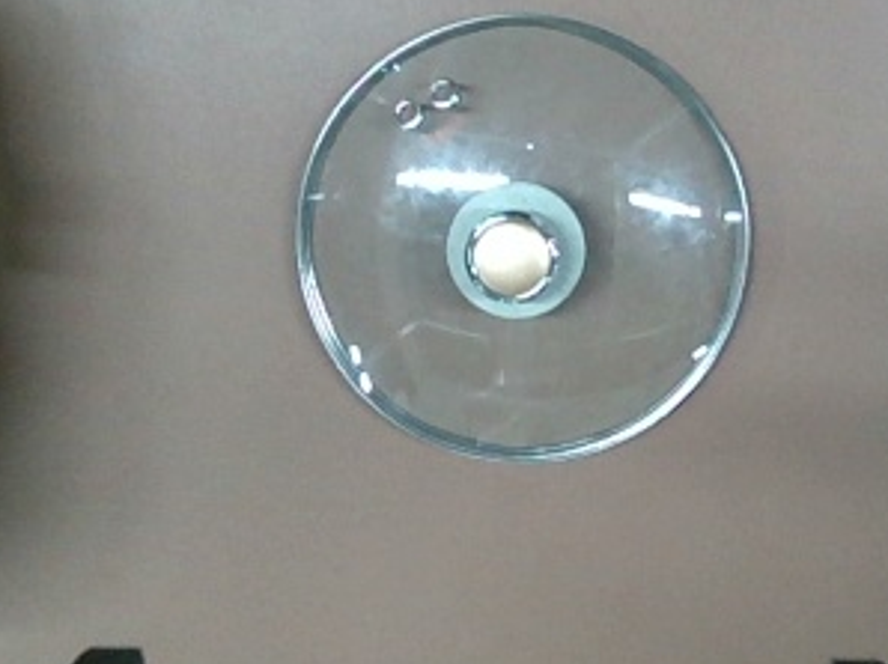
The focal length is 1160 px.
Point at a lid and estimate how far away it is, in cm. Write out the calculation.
Pixel: (522, 198)
Edges: (299, 238), (749, 238)
Size in pixels = 749 - 299 = 450 px
Actual size ≈ 24.2 cm
Distance from the camera = focal length * actual size / size in pixels = 1160 * 24.2 / 450 = 62.4 cm
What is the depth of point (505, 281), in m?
0.582
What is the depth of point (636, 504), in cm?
64.3
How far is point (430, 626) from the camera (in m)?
0.657
